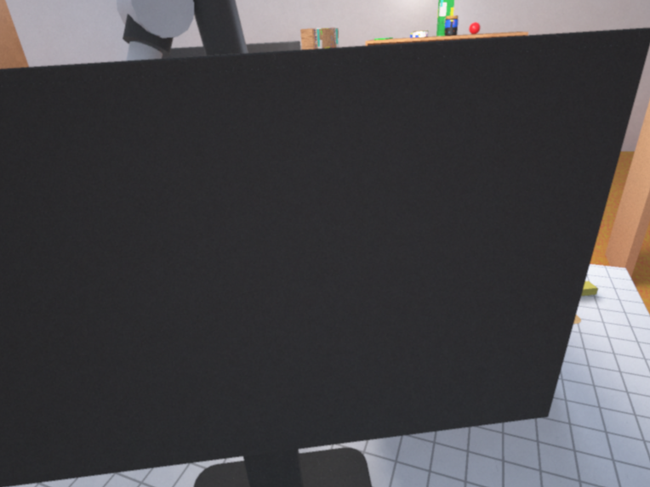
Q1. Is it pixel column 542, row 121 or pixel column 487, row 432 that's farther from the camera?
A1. pixel column 487, row 432

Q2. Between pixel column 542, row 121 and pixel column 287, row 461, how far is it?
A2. 39.4 cm

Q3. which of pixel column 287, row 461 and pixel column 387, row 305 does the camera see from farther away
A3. pixel column 287, row 461

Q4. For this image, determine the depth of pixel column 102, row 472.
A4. 39.6 cm

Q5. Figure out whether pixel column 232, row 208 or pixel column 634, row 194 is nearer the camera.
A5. pixel column 232, row 208

